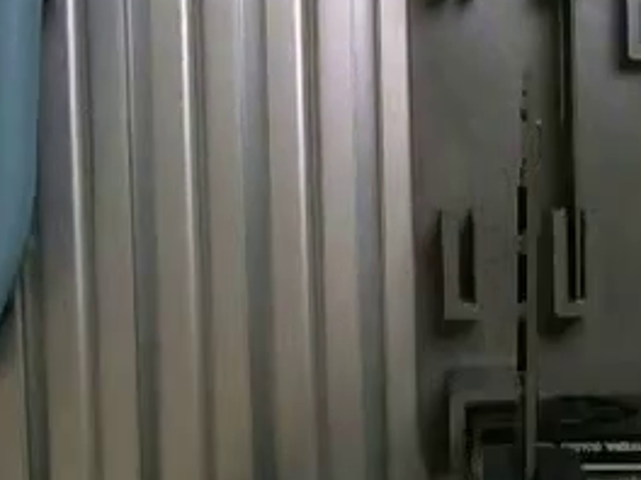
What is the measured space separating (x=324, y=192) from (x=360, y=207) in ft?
0.045

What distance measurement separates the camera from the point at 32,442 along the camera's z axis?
0.360 m

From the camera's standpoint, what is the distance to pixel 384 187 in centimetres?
33.8

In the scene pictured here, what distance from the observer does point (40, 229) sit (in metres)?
0.353

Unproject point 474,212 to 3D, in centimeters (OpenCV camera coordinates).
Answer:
(5.3, -1.0, 32.5)

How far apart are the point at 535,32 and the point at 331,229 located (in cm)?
9.9

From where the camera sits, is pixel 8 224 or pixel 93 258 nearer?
pixel 8 224

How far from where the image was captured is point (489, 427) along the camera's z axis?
27.7 cm

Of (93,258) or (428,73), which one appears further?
(93,258)

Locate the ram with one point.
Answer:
(523, 296)

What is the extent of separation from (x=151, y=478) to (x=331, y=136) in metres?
0.138

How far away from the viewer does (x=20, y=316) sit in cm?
35.5

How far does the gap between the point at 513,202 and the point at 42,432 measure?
0.188 m

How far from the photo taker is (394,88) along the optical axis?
13.18 inches

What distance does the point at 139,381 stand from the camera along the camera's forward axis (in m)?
0.354

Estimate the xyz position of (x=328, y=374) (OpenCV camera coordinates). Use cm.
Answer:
(0.4, 4.8, 34.6)

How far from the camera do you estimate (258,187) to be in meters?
0.346

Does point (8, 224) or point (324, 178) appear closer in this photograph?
point (8, 224)
